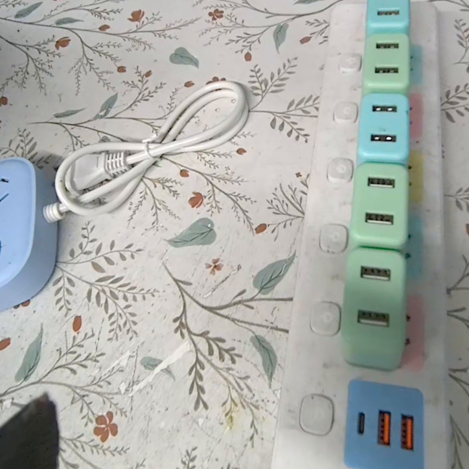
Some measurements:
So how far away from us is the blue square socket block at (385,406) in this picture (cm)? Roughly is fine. It's roughly 20 centimetres from the lens.
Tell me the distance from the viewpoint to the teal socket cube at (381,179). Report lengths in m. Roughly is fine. About 0.21 metres from the camera.
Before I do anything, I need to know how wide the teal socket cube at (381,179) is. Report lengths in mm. That'd be about 25 millimetres.
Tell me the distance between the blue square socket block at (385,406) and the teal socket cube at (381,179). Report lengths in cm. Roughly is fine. The distance is about 10 centimetres.
